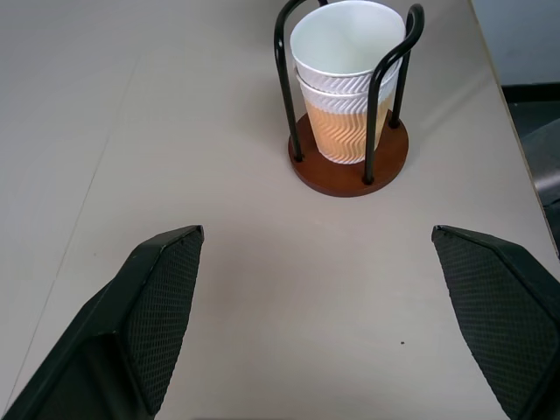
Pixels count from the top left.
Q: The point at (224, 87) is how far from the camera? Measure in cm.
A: 37cm
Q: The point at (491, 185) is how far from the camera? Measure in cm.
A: 27cm
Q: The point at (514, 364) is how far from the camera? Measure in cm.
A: 7cm
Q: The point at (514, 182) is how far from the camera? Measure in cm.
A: 27cm
